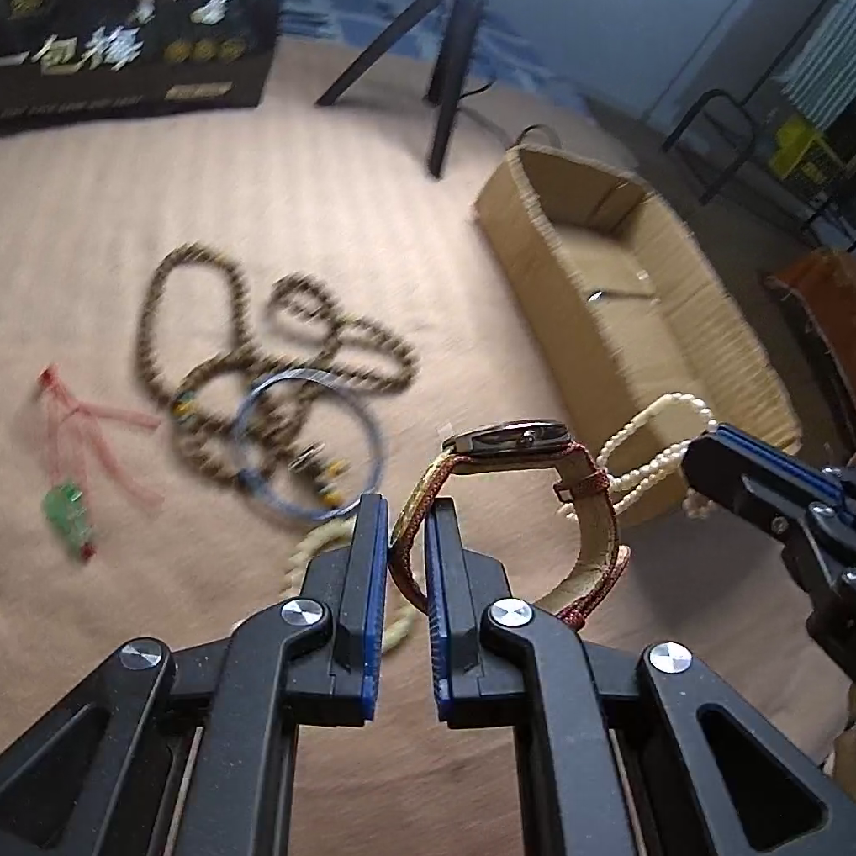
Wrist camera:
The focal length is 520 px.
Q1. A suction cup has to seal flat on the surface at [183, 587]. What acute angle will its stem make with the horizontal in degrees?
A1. 90

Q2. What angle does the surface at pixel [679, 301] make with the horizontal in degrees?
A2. 81

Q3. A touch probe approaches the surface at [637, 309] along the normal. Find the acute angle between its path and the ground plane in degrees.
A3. 86

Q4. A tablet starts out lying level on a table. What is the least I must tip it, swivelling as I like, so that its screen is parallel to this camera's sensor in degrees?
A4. 36

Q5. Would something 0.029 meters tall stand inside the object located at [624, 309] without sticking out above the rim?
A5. yes

